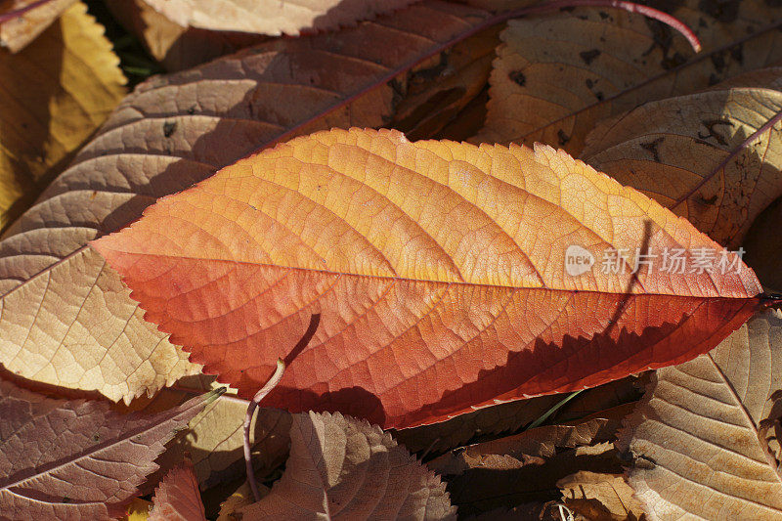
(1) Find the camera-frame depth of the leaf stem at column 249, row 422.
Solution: 130 mm
